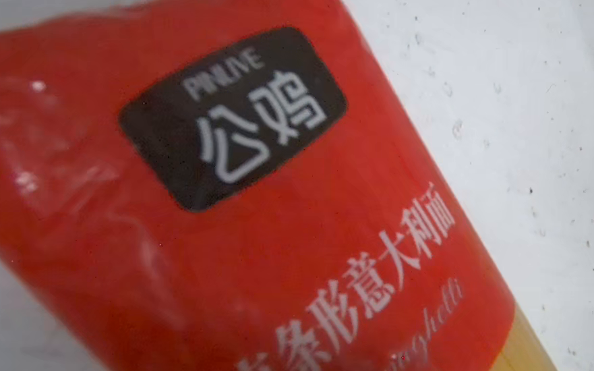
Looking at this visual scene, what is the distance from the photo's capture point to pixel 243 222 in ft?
0.300

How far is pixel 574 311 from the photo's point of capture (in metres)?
0.157

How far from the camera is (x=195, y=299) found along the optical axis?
0.086 m

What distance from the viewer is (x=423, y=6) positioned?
162mm

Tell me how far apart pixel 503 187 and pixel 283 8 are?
97 millimetres

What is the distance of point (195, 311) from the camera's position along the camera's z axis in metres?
0.086

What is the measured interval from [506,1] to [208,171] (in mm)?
154

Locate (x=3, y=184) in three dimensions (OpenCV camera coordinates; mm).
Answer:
(-44, 1, 85)

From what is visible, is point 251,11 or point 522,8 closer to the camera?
point 251,11

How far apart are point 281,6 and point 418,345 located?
0.077 meters

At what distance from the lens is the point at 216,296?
0.087m

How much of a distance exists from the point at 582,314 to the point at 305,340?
13.3 cm

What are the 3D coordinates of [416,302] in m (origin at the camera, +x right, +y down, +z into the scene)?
(0.027, 0.025, 0.099)

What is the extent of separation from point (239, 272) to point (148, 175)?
2.2cm

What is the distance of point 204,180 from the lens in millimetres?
91

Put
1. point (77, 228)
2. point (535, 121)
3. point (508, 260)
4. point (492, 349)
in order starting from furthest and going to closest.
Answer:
point (535, 121)
point (508, 260)
point (492, 349)
point (77, 228)

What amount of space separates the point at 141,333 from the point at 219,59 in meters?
0.050

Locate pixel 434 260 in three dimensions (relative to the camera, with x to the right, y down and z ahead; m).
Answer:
(0.033, 0.017, 0.105)

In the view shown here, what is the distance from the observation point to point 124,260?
0.280ft

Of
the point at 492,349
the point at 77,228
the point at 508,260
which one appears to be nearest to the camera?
the point at 77,228

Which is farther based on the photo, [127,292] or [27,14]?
[27,14]

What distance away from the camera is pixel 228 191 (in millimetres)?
92

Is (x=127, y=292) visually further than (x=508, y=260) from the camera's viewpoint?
No
